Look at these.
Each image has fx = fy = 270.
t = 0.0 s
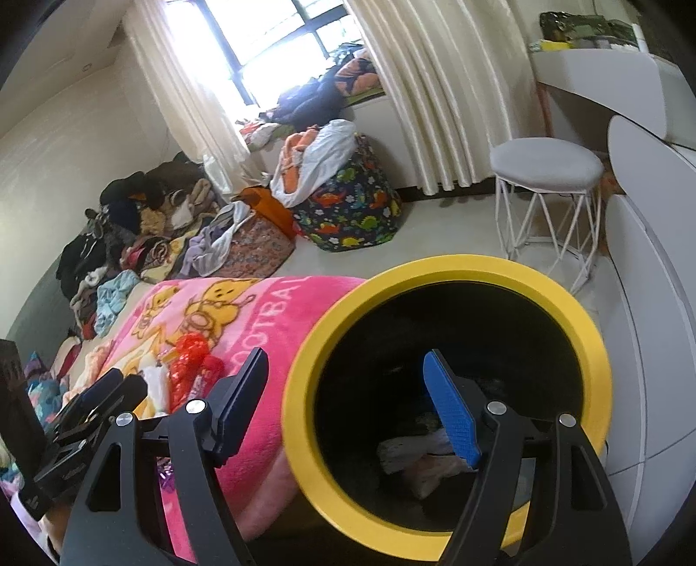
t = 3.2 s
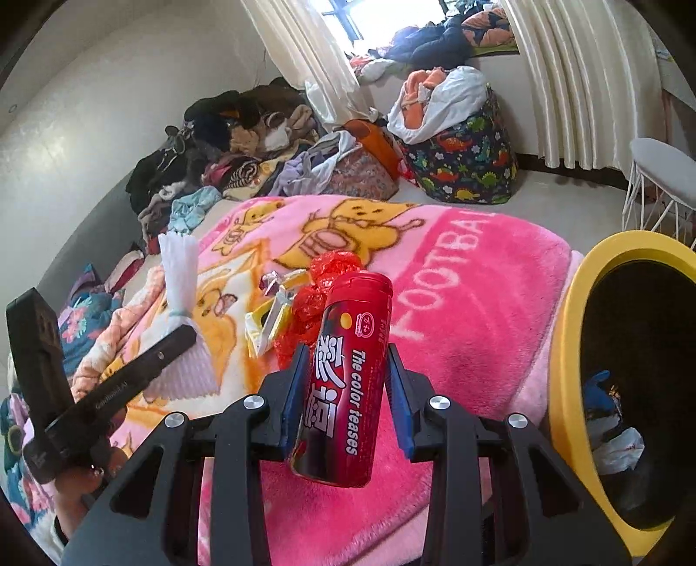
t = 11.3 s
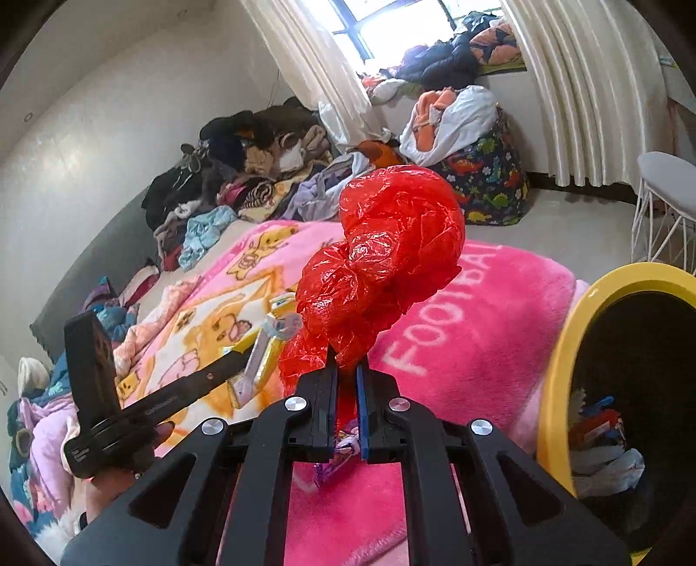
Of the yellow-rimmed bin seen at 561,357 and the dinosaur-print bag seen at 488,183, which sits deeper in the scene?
The dinosaur-print bag.

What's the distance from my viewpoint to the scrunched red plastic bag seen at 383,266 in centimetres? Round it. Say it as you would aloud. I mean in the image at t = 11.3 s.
Ten centimetres.

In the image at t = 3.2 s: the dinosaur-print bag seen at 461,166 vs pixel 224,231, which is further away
The dinosaur-print bag seen at 461,166.

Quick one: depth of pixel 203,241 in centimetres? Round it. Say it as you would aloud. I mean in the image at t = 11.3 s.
One hundred seventeen centimetres.

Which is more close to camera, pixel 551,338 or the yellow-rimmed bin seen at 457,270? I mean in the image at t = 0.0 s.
Pixel 551,338.

